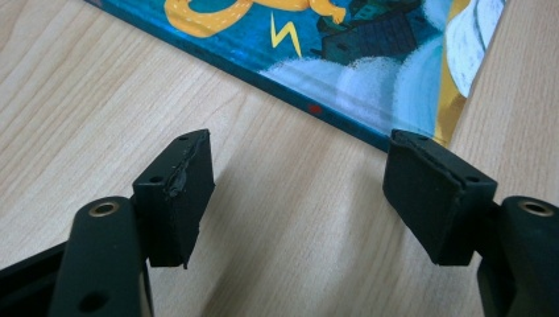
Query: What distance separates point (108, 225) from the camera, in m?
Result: Approximately 0.060 m.
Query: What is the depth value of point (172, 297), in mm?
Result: Approximately 92 mm.
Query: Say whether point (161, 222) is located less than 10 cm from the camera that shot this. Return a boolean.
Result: true
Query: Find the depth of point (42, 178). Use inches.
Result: About 4.2 in from the camera.
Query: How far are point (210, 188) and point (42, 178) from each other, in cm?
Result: Estimated: 6.7 cm.
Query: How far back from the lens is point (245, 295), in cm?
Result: It's roughly 9.2 cm from the lens.
